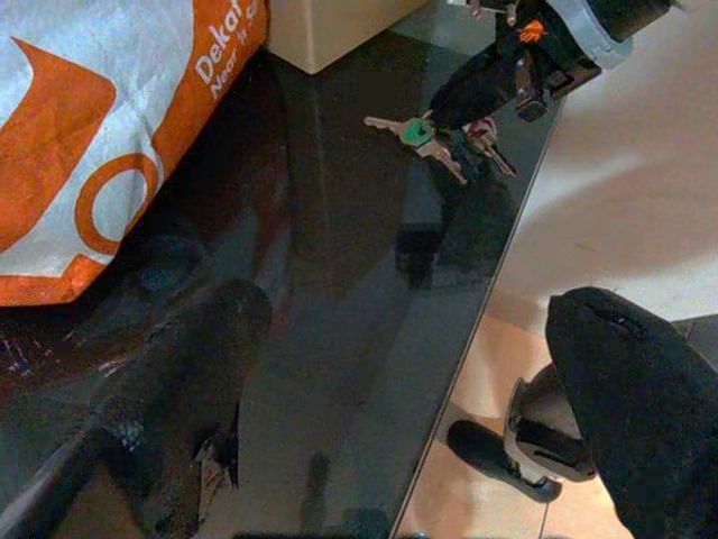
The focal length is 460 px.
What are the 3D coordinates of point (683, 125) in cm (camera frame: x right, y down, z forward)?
(33.8, -15.0, 47.7)

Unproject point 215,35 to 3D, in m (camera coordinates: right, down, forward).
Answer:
(-0.092, -0.145, 0.284)

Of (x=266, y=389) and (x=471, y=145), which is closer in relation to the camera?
(x=266, y=389)

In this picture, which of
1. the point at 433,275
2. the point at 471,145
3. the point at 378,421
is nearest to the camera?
the point at 378,421

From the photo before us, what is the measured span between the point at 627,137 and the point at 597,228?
0.172 meters

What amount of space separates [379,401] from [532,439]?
0.268 m

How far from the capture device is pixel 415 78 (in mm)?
351

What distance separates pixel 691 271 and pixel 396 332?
23.89 inches

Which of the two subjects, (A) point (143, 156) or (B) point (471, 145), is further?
(B) point (471, 145)

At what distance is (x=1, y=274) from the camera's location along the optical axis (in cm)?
22.4

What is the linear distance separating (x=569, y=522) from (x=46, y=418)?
0.750 metres

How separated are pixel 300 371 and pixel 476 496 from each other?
24.05 inches

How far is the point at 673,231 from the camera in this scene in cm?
60.5

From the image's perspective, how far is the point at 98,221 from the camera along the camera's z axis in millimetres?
243

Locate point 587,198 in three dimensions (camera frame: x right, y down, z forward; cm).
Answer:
(30.4, -9.4, 61.5)

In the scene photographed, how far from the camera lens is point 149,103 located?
9.71 inches

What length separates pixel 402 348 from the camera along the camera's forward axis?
0.251 meters

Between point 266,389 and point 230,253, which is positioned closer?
point 266,389

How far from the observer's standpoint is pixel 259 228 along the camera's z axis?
285mm

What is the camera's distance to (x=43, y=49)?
0.191m

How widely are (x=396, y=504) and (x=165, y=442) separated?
0.593 feet

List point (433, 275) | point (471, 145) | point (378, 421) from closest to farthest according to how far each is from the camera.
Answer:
point (378, 421)
point (433, 275)
point (471, 145)

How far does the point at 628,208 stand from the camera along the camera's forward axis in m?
0.601
